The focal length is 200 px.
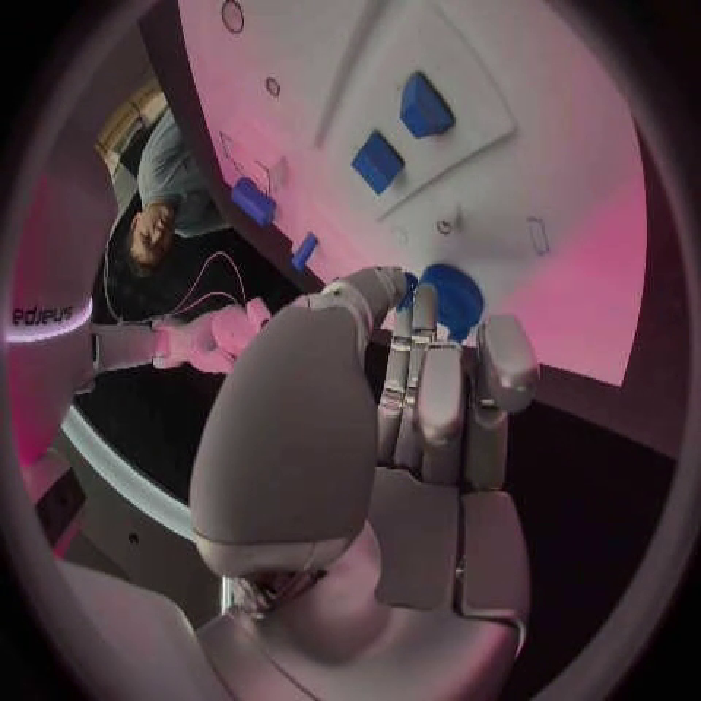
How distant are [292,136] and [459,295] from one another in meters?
0.16

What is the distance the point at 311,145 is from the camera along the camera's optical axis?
0.11 meters

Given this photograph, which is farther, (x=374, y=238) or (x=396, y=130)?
(x=374, y=238)

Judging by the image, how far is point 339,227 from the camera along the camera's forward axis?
0.19m

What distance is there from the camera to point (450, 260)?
0.13m

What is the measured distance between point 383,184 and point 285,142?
0.10 metres

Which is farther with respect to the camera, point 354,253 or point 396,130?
point 354,253

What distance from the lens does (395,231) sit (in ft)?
0.48

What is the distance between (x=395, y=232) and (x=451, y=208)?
0.186ft

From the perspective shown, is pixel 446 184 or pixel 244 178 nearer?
pixel 446 184

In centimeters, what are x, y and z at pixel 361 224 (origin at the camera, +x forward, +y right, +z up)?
(16.4, 0.8, 9.1)

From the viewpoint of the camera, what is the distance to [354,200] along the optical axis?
14.4cm

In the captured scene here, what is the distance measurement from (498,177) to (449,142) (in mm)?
28

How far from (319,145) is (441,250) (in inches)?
4.31

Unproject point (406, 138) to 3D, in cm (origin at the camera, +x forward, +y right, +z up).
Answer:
(7.3, 2.6, 8.3)

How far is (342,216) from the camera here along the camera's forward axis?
0.17 m

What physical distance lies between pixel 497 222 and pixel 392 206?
68 mm

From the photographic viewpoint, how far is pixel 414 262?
0.16m

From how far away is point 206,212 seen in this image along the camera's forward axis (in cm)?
81.5

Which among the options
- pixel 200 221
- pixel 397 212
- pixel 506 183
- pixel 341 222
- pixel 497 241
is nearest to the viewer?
pixel 506 183

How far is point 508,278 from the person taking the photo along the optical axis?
0.10 meters

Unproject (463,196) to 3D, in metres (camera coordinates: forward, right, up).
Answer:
(0.086, 0.061, 0.067)

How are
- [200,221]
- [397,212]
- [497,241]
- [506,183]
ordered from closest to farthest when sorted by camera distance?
[506,183]
[497,241]
[397,212]
[200,221]
